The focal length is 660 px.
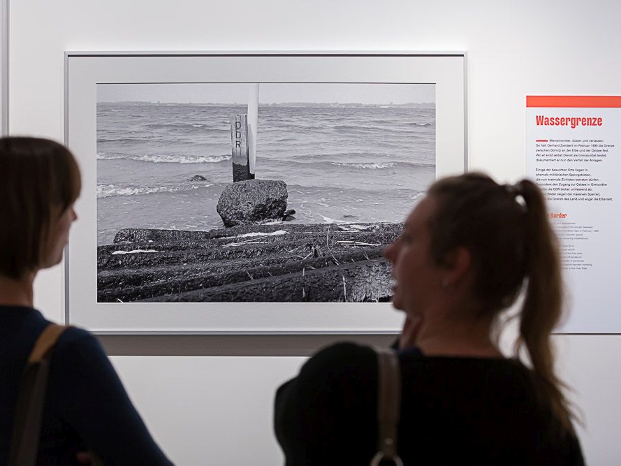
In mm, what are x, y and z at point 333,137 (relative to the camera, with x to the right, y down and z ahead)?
(88, -364, 2531)

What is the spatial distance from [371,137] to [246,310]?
816mm

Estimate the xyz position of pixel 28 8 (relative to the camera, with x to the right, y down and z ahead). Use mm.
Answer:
(-1092, -870, 2558)

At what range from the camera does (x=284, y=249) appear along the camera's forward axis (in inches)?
98.8

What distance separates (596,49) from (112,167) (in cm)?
192

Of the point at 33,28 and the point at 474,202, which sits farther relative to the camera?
the point at 33,28

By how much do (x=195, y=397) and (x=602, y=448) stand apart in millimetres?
1585

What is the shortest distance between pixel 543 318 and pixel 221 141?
172cm

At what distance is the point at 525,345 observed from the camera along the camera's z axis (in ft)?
3.55

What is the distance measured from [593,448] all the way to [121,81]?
231 cm

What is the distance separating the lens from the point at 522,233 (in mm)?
984

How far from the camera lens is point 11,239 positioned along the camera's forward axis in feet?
3.37

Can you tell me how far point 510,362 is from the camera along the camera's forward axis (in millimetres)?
965

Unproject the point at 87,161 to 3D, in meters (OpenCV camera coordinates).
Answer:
(-0.85, -0.27, 2.52)

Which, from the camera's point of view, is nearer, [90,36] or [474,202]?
[474,202]

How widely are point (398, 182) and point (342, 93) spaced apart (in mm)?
405

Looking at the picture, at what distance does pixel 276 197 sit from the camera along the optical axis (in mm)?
2524

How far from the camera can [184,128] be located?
8.33ft

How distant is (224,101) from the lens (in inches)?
99.8

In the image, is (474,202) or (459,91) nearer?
(474,202)

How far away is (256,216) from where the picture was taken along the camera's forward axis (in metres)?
2.52
